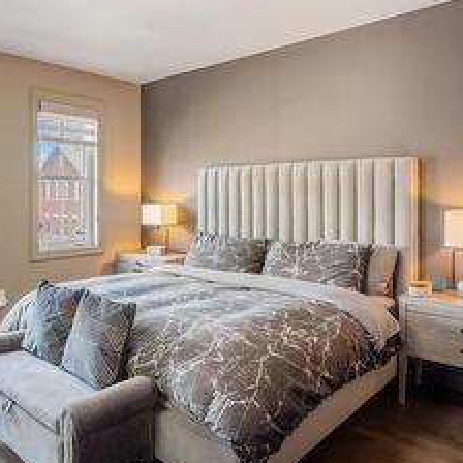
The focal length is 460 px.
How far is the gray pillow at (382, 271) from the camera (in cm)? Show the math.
Opposite edges: (386, 245), (378, 296)
Actual span ≈ 35.9 cm
Apparent span = √((386 − 378)² + (296 − 245)²) = 52 px
Distance from the camera = focal length × actual span ÷ apparent span = 460 × 35.9 ÷ 52 = 317.6 cm
